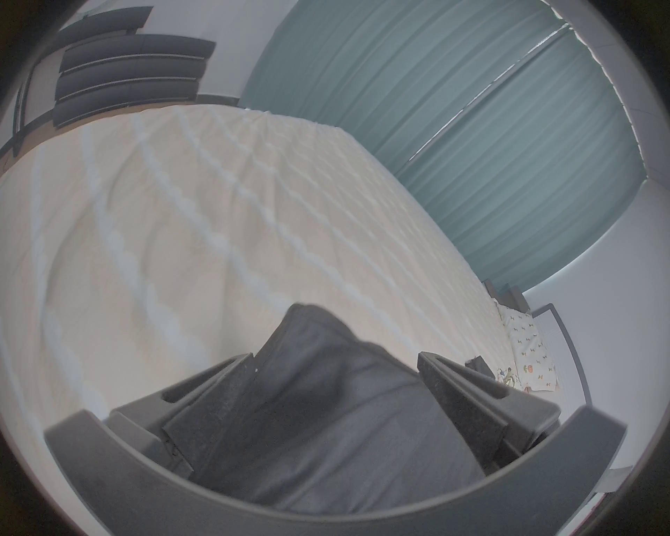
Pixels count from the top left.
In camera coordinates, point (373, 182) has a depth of 22.9 inches.
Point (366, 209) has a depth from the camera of 15.7 inches.
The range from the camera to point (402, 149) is 44.2 inches.
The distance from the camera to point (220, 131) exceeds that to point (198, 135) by 1.4 inches.
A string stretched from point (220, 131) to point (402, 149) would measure 50.5 inches.
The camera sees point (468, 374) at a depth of 2.3 inches.
